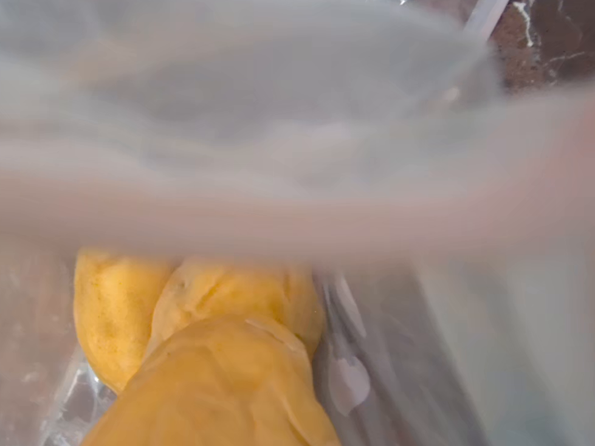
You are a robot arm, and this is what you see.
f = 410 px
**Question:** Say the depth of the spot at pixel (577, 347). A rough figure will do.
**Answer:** Estimated at 21 centimeters.

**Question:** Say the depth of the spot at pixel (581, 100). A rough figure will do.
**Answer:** Estimated at 24 centimeters.

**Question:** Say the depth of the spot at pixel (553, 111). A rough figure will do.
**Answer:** Estimated at 24 centimeters.

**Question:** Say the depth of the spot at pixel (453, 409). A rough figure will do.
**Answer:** Estimated at 20 centimeters.

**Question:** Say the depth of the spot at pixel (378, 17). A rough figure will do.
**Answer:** Estimated at 26 centimeters.

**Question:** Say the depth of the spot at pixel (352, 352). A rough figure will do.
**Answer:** Estimated at 22 centimeters.

